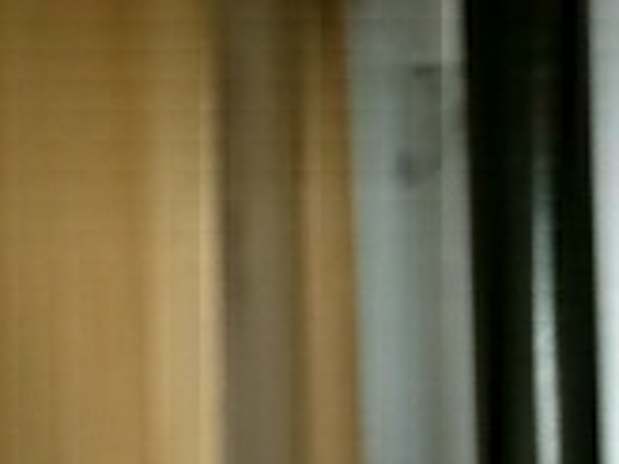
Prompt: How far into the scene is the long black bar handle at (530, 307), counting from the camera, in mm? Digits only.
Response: 179

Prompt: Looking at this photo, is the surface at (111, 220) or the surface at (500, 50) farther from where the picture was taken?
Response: surface at (500, 50)

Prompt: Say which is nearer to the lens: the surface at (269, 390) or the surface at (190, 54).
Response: surface at (190, 54)

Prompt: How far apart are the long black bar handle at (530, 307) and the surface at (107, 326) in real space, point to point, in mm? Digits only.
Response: 66

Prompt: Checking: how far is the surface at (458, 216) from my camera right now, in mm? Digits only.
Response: 272

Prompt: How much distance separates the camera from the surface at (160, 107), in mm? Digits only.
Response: 148

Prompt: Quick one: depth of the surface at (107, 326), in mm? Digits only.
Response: 148

